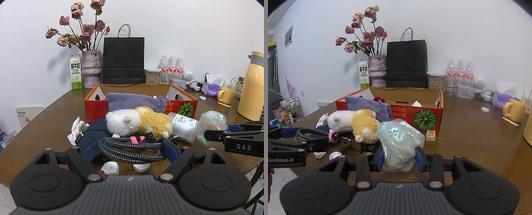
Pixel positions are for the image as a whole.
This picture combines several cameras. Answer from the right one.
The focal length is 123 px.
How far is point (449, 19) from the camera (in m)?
0.557
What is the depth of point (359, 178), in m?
0.062
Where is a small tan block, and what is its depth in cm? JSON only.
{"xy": [430, 136], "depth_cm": 28.0}
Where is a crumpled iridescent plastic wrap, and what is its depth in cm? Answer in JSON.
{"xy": [398, 142], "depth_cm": 12.8}
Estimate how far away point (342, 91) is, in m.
1.059
